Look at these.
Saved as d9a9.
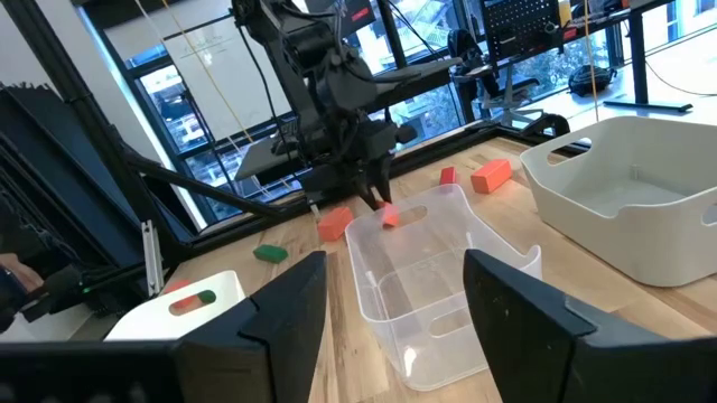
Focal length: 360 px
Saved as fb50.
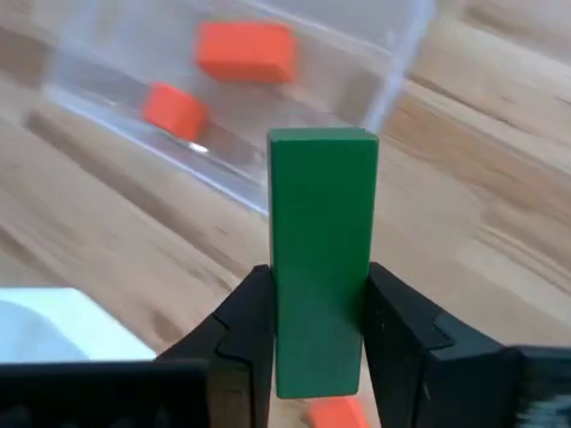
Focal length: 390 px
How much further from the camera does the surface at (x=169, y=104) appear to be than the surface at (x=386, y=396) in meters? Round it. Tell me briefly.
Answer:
It's 0.2 m deeper.
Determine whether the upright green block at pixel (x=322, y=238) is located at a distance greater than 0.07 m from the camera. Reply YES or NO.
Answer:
YES.
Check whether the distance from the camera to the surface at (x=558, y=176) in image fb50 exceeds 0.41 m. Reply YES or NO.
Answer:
NO.
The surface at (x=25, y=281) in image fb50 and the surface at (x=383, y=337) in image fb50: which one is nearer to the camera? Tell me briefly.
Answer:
The surface at (x=383, y=337) in image fb50 is nearer.
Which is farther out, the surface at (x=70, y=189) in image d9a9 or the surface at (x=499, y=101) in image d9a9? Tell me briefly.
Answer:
the surface at (x=499, y=101) in image d9a9
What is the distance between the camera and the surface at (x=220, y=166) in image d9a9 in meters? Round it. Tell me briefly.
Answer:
Its depth is about 3.5 m.
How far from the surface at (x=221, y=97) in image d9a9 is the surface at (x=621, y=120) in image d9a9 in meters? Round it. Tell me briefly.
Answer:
About 3.4 m.
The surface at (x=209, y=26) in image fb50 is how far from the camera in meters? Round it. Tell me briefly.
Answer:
It's about 0.3 m away.
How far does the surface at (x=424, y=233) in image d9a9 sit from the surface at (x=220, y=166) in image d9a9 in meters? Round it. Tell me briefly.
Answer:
It's about 3.4 m.
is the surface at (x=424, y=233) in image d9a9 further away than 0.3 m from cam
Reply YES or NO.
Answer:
YES.
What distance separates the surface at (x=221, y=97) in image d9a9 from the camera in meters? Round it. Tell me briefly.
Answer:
The surface at (x=221, y=97) in image d9a9 sits about 3.3 m away.
